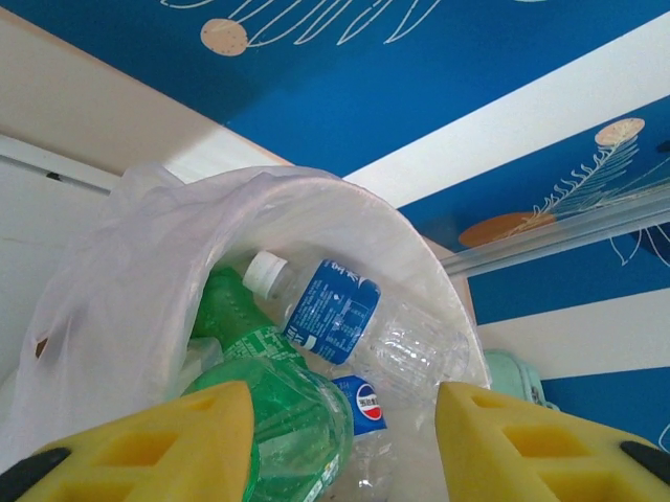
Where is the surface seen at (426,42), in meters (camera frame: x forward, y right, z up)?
(0.340, 0.076, 0.173)

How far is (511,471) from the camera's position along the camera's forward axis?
0.186ft

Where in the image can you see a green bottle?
[278,418]

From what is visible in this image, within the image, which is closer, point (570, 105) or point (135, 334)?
point (135, 334)

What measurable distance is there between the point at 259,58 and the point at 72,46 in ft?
0.46

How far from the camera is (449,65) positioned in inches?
14.33

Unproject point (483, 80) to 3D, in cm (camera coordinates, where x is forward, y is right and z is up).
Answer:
(38.5, 13.9, 16.0)

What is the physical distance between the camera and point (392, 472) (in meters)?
0.32

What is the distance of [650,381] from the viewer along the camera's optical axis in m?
0.60

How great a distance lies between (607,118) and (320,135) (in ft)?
1.04

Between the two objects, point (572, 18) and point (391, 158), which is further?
point (391, 158)

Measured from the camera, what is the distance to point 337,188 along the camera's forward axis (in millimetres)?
232

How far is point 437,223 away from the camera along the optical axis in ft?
2.20

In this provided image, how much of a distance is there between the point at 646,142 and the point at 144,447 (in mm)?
617

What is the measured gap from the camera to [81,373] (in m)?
0.12

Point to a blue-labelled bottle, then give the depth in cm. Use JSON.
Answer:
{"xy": [333, 311], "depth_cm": 26.5}

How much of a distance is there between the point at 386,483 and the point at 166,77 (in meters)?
0.38

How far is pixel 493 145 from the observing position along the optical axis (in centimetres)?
48.3

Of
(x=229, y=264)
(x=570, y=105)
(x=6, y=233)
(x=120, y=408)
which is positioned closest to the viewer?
(x=120, y=408)
